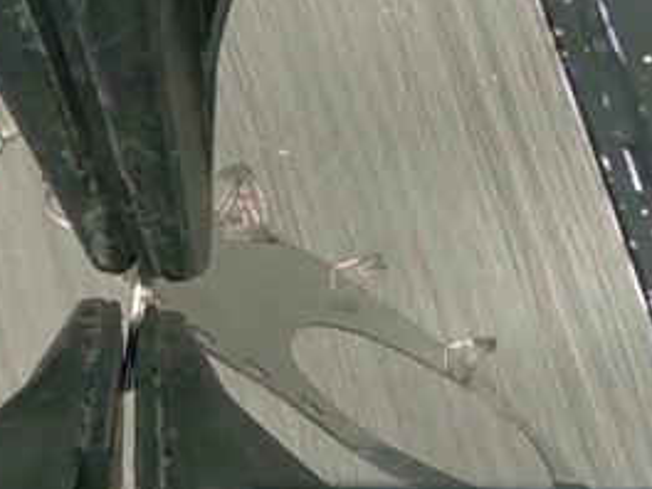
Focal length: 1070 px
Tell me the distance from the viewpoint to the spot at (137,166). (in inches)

Estimated at 4.6 in.

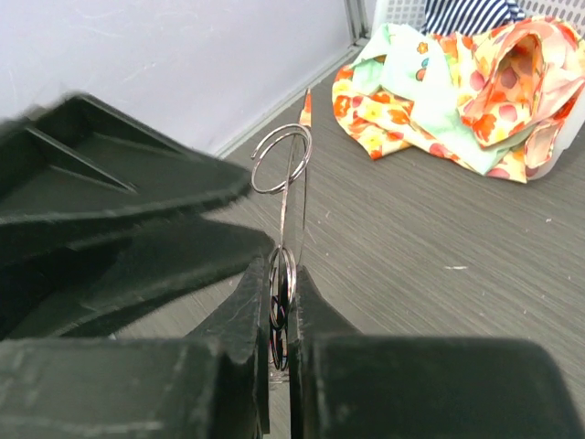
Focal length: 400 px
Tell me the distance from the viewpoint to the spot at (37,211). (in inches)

Estimated at 5.0 in.

